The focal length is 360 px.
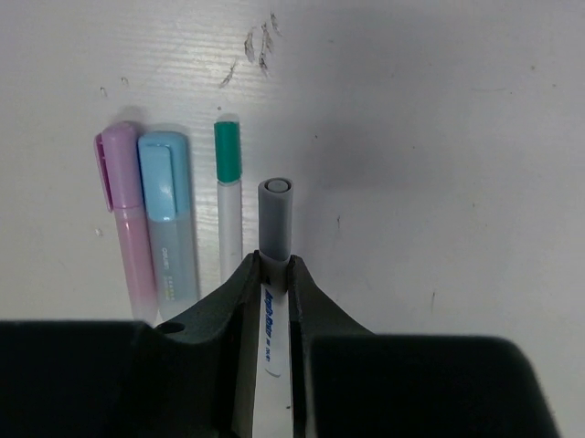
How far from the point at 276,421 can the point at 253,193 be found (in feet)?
0.626

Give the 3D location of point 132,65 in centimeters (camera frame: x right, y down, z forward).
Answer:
(-7.9, -7.8, 17.7)

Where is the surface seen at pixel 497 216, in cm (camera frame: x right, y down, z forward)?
(12.5, -0.3, 21.5)

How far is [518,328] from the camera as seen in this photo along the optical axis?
0.249m

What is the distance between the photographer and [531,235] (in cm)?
22.0

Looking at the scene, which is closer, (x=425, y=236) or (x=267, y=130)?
(x=267, y=130)

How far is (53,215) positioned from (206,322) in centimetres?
17.9

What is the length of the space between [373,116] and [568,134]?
110mm

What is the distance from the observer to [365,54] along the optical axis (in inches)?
7.00

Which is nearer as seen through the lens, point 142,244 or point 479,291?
point 142,244

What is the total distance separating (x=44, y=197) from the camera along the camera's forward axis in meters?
0.204

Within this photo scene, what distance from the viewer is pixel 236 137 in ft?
0.621

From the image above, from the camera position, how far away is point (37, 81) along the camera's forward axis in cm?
17.9

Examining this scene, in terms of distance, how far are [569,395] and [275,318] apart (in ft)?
0.887

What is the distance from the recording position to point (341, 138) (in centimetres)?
19.4

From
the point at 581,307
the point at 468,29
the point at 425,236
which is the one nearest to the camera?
the point at 468,29

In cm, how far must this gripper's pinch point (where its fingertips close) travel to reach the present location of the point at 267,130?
7.9

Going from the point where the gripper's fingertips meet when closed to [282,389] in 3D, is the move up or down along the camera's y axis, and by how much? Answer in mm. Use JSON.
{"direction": "down", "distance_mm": 109}

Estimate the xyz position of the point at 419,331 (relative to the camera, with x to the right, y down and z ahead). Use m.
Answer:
(0.089, 0.077, 0.249)

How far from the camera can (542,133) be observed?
0.195m

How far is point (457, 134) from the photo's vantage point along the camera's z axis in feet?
0.639

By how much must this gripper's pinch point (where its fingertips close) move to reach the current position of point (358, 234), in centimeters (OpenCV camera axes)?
(4.7, -0.9, 6.8)

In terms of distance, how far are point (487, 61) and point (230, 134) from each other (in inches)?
5.37

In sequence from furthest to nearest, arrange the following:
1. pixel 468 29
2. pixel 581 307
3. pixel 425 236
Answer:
pixel 581 307 → pixel 425 236 → pixel 468 29

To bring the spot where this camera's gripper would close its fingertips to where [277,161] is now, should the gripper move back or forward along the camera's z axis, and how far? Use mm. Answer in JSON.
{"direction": "forward", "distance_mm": 49}

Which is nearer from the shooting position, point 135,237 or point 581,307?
point 135,237

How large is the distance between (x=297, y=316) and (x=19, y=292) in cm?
22.9
